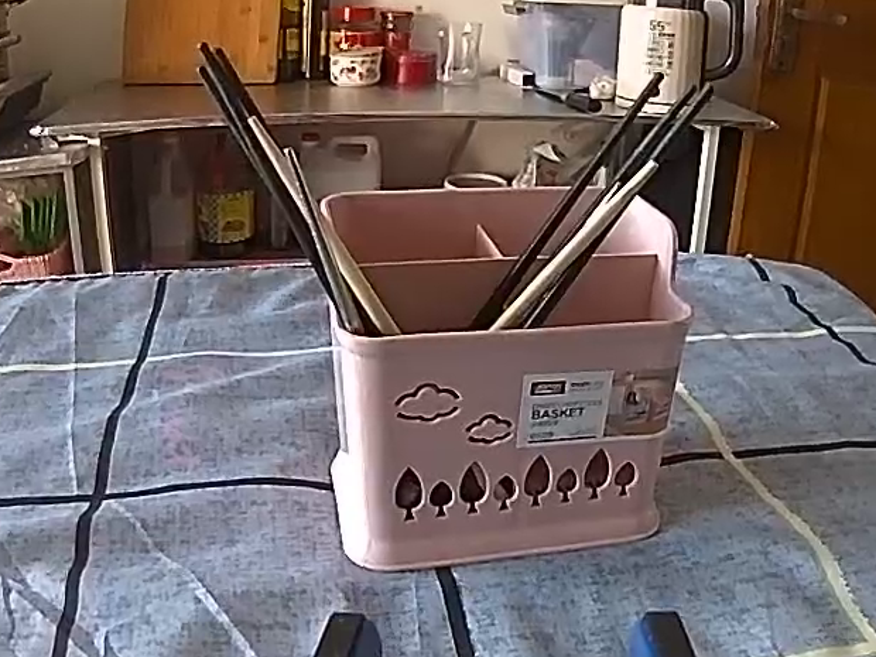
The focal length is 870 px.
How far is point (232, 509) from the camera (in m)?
0.395
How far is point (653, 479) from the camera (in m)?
0.399
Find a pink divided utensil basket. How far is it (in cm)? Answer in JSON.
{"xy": [517, 440], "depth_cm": 36.4}
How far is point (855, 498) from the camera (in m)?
0.435
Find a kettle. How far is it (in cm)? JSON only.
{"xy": [666, 7], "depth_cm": 127.9}
